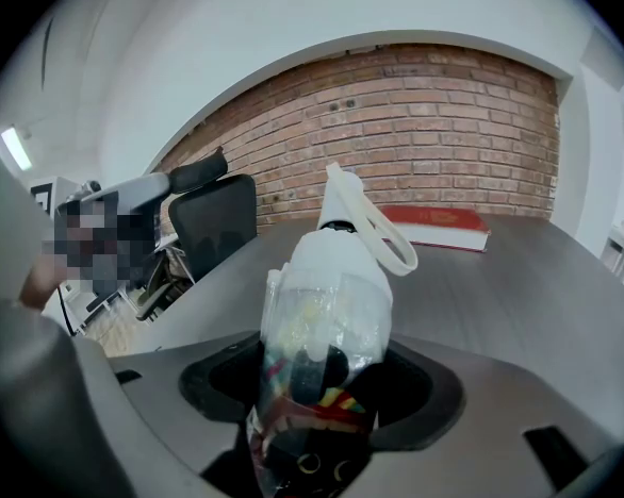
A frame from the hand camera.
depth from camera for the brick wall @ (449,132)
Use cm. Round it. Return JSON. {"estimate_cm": 44}
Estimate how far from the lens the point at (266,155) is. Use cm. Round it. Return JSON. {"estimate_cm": 79}
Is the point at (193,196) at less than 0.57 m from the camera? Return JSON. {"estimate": false}
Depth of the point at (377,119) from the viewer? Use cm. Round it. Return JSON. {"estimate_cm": 54}
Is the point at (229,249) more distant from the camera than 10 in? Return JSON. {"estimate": true}
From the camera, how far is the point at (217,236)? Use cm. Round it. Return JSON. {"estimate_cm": 79}
